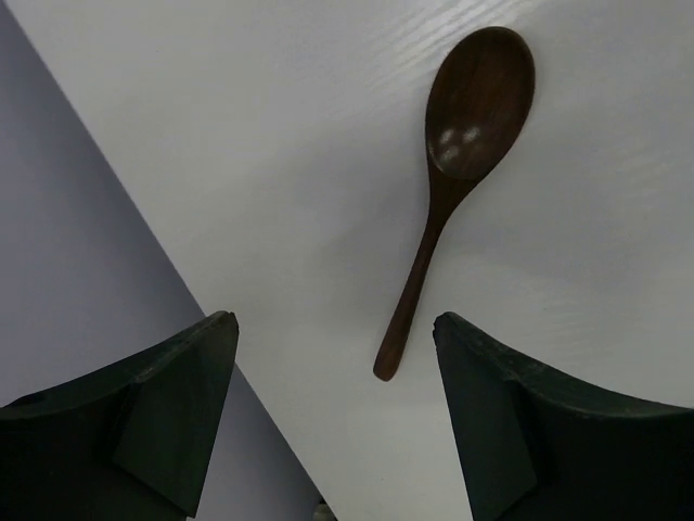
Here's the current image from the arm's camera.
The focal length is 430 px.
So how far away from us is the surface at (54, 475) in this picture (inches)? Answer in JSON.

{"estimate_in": 2.4}

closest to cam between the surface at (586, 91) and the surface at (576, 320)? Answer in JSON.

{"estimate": "surface at (586, 91)"}

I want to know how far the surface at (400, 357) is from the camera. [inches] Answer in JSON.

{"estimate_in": 8.2}

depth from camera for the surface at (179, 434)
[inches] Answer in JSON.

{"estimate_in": 3.9}

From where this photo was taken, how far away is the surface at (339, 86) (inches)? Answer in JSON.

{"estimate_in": 6.4}

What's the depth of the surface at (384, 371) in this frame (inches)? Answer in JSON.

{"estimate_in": 8.3}

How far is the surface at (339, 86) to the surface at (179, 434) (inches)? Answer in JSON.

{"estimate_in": 5.1}

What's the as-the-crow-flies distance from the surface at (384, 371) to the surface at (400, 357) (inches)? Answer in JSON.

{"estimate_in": 0.5}

